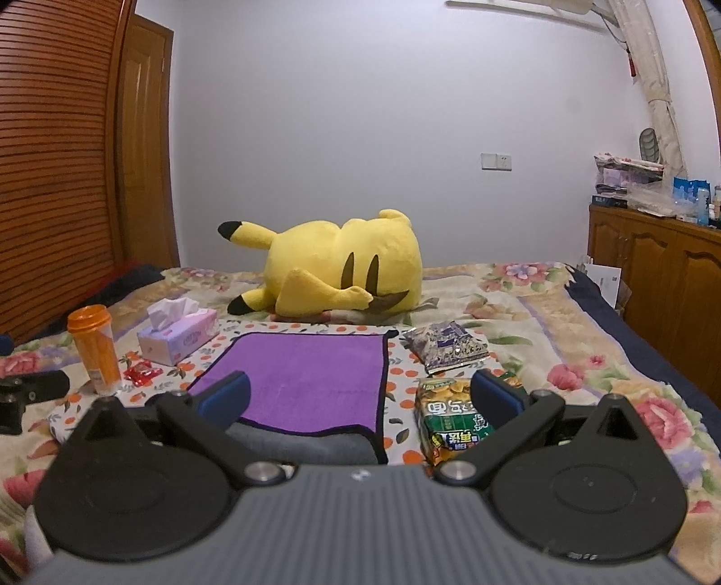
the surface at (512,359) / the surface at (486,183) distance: 1.39 meters
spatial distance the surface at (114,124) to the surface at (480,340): 1.30 meters
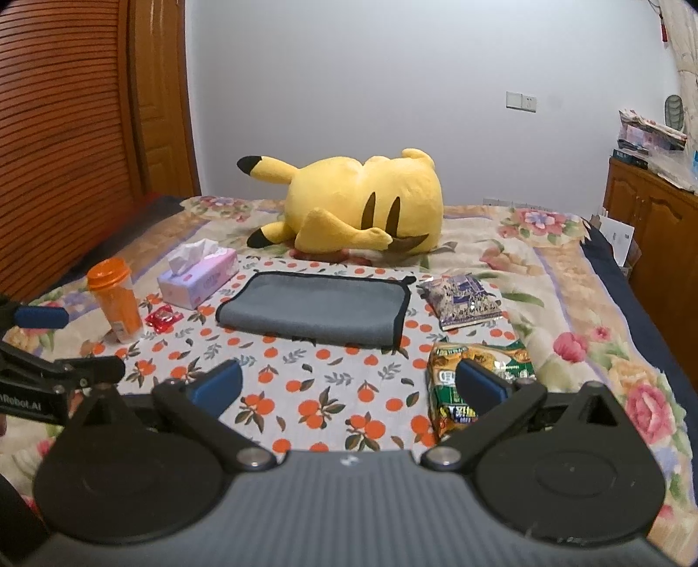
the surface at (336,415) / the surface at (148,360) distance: 0.31 meters
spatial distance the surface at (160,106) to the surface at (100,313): 1.55 meters
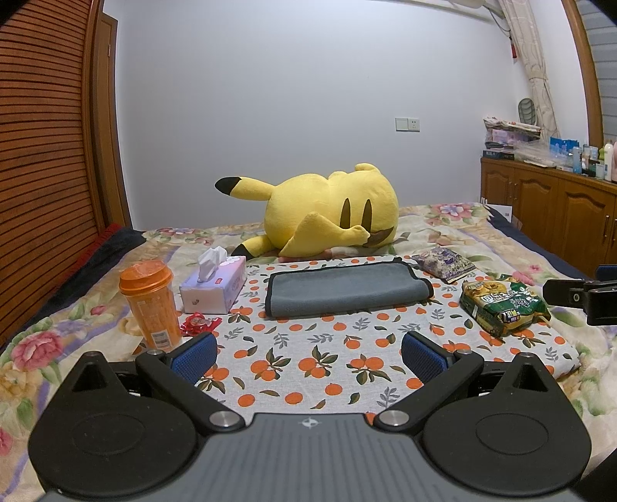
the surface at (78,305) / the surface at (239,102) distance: 1.56 meters
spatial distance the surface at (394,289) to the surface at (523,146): 1.59 meters
